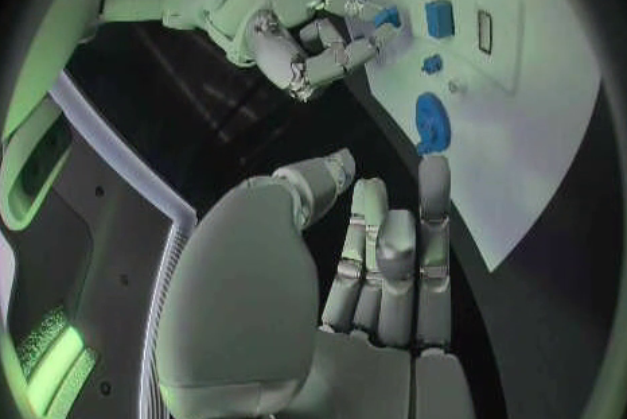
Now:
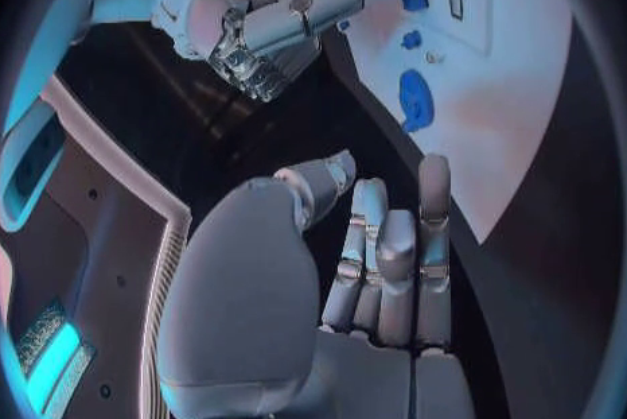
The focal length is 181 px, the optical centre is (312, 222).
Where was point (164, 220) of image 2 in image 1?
[170, 220]
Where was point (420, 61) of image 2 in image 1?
[440, 86]
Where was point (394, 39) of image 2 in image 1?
[413, 61]
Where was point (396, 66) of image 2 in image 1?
[413, 87]
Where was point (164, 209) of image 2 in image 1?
[170, 210]
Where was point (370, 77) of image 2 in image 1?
[382, 92]
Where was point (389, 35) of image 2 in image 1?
[408, 56]
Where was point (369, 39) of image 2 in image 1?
[385, 56]
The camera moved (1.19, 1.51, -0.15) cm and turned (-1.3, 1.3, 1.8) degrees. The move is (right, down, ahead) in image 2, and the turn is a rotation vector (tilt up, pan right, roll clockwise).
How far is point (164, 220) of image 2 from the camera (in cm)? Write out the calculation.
Match in image 1: (170, 220)
Lens distortion: too large to triangulate
Depth ≈ 117.1 cm
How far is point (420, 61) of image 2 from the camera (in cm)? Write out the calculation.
Match in image 1: (440, 86)
Lens distortion: too large to triangulate
Depth ≈ 13.8 cm
